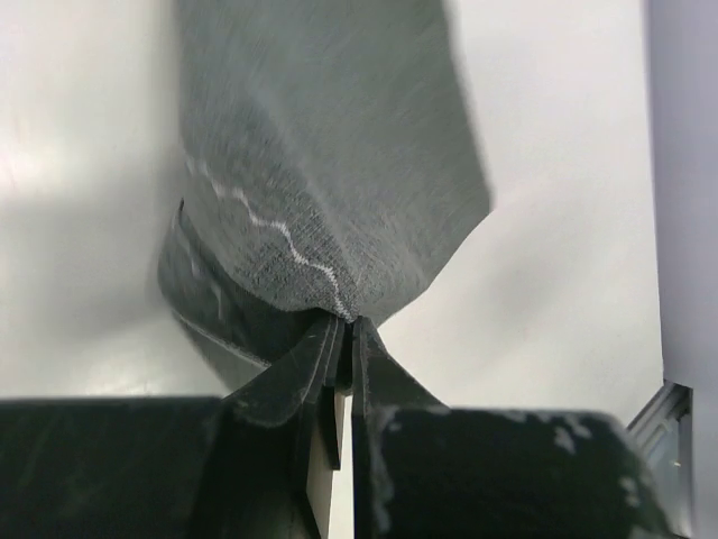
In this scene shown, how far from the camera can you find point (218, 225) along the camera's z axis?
7.19 inches

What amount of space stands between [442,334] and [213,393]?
0.162m

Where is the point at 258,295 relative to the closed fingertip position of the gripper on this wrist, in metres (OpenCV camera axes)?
(-0.033, -0.007, 0.017)

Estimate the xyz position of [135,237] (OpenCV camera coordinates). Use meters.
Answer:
(-0.097, -0.015, 0.193)

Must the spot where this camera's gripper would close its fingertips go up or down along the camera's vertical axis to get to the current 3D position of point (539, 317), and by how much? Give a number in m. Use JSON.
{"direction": "down", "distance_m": 0.023}

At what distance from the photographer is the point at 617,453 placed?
0.104 ft

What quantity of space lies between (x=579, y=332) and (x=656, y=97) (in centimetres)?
29.6

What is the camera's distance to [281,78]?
20.4cm

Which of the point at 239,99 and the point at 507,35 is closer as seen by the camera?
the point at 239,99

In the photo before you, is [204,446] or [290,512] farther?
[290,512]

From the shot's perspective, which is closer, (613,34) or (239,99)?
(239,99)

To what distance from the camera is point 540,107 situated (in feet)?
1.155

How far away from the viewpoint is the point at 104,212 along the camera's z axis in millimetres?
185

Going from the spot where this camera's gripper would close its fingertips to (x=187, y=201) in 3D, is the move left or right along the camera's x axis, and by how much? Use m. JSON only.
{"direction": "left", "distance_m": 0.070}

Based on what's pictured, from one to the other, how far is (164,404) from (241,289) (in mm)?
143

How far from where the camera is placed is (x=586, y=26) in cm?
38.3

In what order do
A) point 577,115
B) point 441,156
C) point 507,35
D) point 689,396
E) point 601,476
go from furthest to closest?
point 689,396
point 577,115
point 507,35
point 441,156
point 601,476

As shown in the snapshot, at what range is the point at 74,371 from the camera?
0.607ft

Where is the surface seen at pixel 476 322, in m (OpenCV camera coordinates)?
(0.091, 0.038, 0.334)

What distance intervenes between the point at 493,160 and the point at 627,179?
0.779ft

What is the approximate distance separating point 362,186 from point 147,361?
0.431ft

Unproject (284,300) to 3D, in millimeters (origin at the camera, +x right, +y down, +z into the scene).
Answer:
(-26, 10, 159)

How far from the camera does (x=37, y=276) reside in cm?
17.4

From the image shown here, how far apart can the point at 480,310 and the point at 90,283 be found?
25.7 cm

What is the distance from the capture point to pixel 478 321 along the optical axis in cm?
33.4

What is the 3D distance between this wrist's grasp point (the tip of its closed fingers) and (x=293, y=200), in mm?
61

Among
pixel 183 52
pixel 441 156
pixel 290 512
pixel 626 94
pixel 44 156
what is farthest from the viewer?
pixel 626 94
